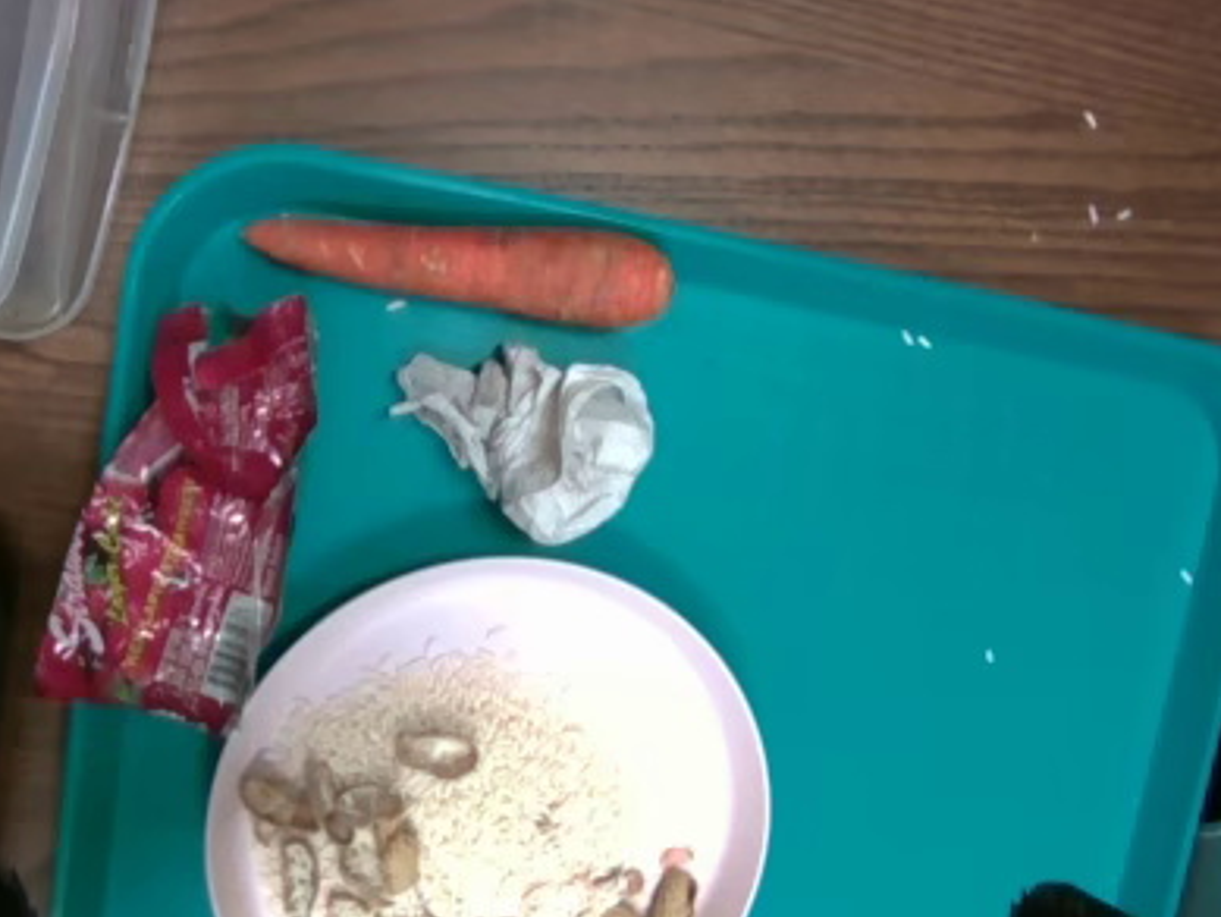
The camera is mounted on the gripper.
Q1. If I drew a straight line from the red wrapper at <167, 601> to the teal tray at <949, 522>, how long would it be (meters)?
A1. Straight-line distance, the red wrapper at <167, 601> to the teal tray at <949, 522>: 0.270 m.

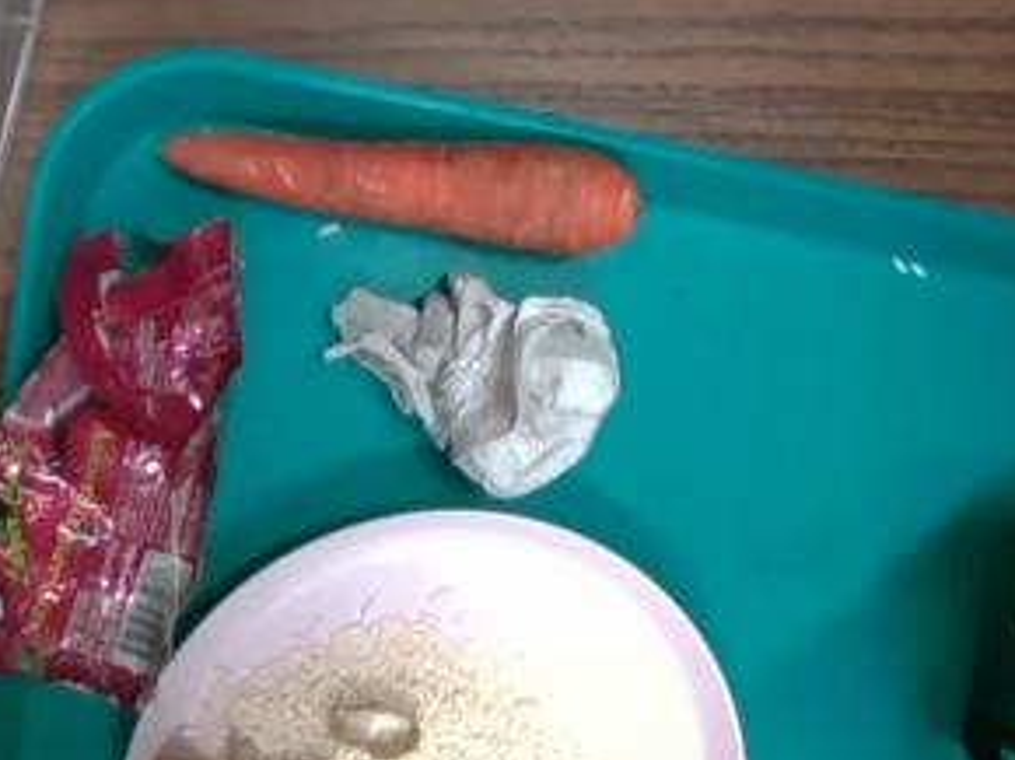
Q2. If I drew a straight line from the red wrapper at <75, 562> to the carrot at <544, 197>, how long would it be (meters)?
A2. Straight-line distance, the red wrapper at <75, 562> to the carrot at <544, 197>: 0.158 m.

